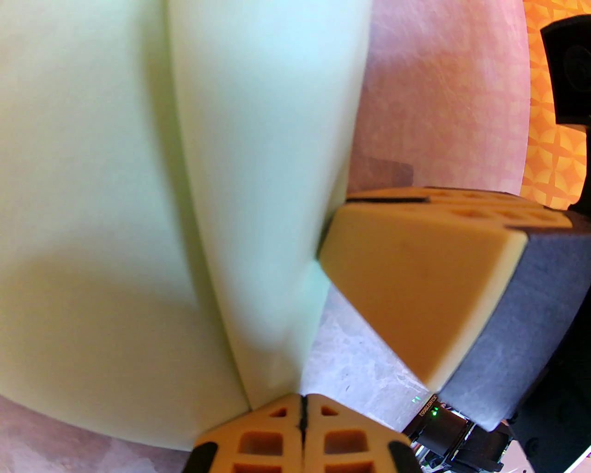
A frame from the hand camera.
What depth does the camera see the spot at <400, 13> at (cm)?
6.5
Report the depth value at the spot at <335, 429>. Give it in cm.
6.8
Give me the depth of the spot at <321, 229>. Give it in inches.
2.6
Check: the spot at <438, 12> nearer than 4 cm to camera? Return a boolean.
False
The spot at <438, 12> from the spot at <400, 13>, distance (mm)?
33
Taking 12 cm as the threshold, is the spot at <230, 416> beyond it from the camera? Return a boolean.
False
